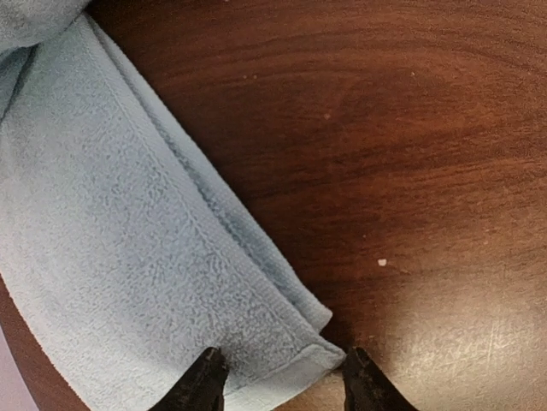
How far are the plain towel at 111,257 and the spot at 461,275 from each other?

130 mm

Compute the norm of the vector from the spot at 114,158 to the spot at 470,324.

146 mm

Give me the range from the camera to the plain towel at 111,257.

101 mm

From this vantage point, how far off is the spot at 78,258?

105 mm

Find the real distance, not the image one, between the spot at 78,258 and the spot at 268,185.

92 mm

